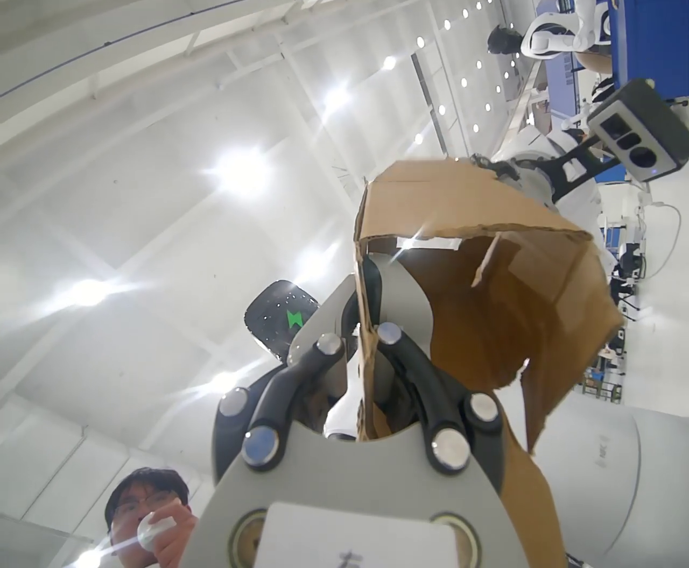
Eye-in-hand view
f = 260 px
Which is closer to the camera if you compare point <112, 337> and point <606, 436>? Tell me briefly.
It's point <606, 436>.
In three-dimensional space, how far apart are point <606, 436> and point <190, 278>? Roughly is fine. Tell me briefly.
4.33 m or so.
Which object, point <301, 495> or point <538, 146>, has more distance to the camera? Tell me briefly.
point <538, 146>
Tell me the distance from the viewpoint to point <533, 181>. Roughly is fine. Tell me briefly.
It's 0.22 m away.
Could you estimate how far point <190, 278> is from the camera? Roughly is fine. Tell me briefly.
That's 3.71 m.
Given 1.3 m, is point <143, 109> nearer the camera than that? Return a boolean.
False
